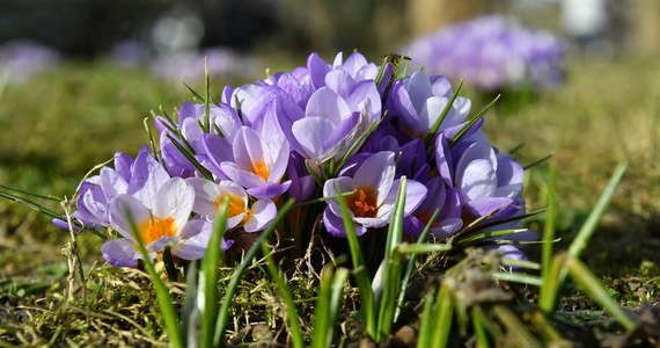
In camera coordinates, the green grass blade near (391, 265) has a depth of 48.2 cm.
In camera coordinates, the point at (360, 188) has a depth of 53.1 cm.
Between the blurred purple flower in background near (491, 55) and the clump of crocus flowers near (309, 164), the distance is 85.9 cm.
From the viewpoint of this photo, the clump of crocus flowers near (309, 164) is 52.8 cm away.
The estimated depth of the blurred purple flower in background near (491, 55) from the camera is 135.0 cm.
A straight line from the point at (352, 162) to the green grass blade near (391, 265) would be 7.0 cm long.
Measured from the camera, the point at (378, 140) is 54.7 cm away.
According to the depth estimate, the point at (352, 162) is 53.4 cm from the camera.
